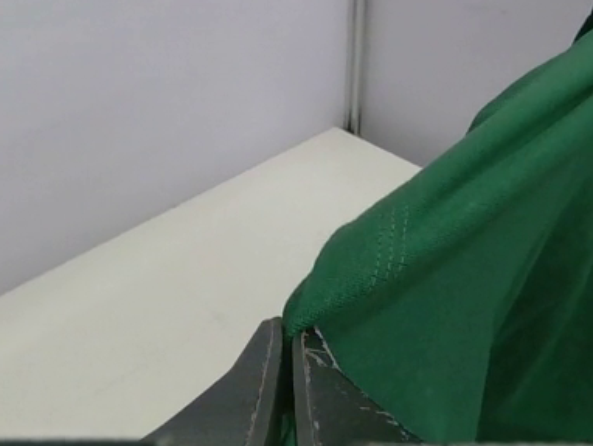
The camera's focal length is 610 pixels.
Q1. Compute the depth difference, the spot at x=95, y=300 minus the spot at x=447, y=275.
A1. Something like 68.0cm.

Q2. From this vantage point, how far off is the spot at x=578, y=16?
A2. I'd say 91.5cm.

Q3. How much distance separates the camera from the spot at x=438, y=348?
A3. 18.9cm from the camera.

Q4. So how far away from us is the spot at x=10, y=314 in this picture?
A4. 84.7cm, roughly.

